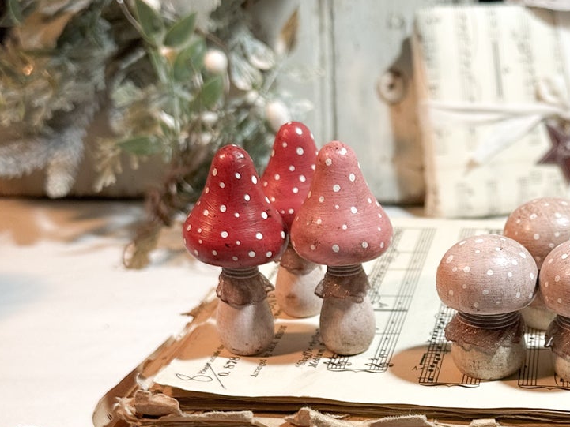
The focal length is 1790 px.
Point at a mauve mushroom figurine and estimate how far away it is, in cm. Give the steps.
Position in the image: (342, 245)
Edges: (334, 139), (349, 353)
Size in pixels = √((349 − 334)² + (353 − 139)²) = 215 px
True size ≈ 8.0 cm
Depth = focal length × true size / size in pixels = 1790 × 8.0 / 215 = 66.6 cm
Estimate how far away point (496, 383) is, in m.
0.674
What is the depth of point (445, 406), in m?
0.658
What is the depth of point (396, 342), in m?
0.709
